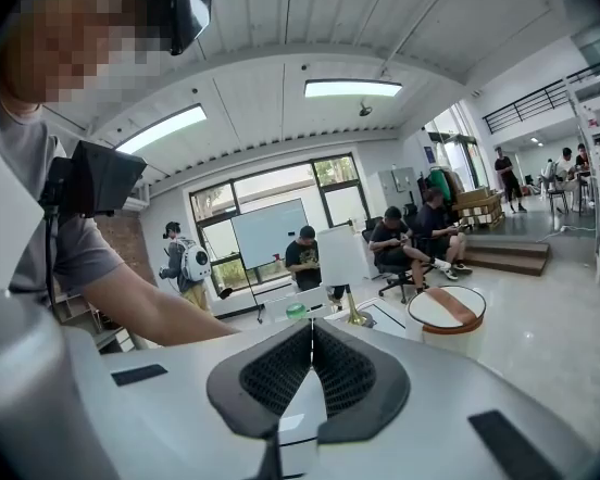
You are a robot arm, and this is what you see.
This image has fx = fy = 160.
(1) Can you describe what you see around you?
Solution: I'm in a bright, white-walled indoor space with large windows and ceiling lights, and my dark textured gripper jaws are in front of me. Someone in a grey shirt is close by on the left, while several other people are sitting or standing further back. There is also a round, white item with a brown band across its top on the right.
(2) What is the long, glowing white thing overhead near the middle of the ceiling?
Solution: A ceiling light
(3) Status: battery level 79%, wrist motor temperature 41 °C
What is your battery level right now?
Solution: My battery level is 79%.
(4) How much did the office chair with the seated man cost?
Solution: I can't tell what the chair cost just by looking at it.
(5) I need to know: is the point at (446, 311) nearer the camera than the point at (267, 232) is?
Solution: yes
